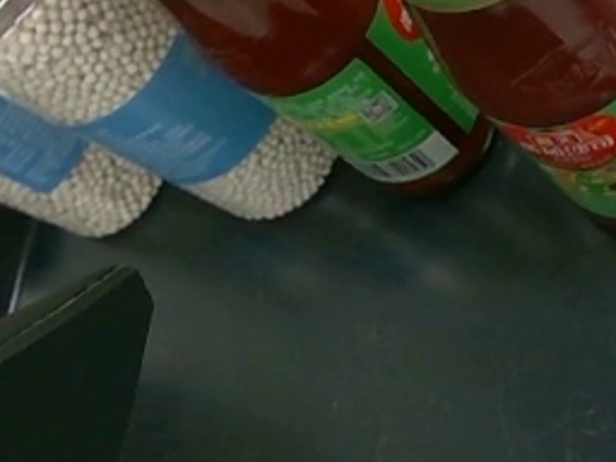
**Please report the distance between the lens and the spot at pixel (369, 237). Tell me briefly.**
The spot at pixel (369, 237) sits 322 millimetres from the camera.

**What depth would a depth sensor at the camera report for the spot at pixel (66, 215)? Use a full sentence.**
Along the camera's viewing axis, the spot at pixel (66, 215) is 369 millimetres out.

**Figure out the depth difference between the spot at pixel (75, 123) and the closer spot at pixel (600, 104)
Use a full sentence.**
Behind the spot at pixel (600, 104), at a greater camera distance, sits the spot at pixel (75, 123), by 81 millimetres.

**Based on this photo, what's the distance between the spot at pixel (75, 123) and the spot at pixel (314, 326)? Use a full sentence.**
distance from the spot at pixel (75, 123) to the spot at pixel (314, 326) is roughly 102 millimetres

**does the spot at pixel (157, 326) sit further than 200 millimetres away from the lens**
yes

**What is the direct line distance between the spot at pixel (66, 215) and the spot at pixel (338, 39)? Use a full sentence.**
The spot at pixel (66, 215) and the spot at pixel (338, 39) sit about 169 millimetres from each other.

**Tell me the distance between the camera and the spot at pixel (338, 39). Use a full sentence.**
Looking through the camera, the spot at pixel (338, 39) is about 236 millimetres away.

